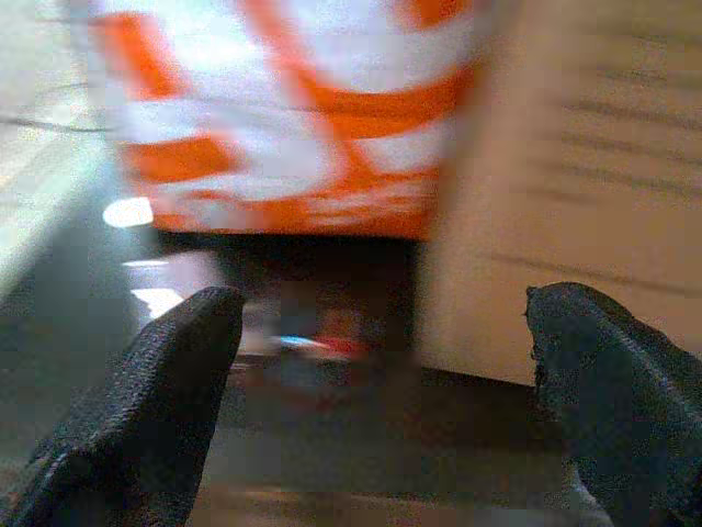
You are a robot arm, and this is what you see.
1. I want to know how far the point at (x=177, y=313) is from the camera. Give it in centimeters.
8.3cm
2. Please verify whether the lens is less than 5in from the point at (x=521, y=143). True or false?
False
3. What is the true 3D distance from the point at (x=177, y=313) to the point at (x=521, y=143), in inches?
6.2in
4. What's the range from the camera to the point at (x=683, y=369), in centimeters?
6.6cm
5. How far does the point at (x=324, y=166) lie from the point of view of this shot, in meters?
0.321m
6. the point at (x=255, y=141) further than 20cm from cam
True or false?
True
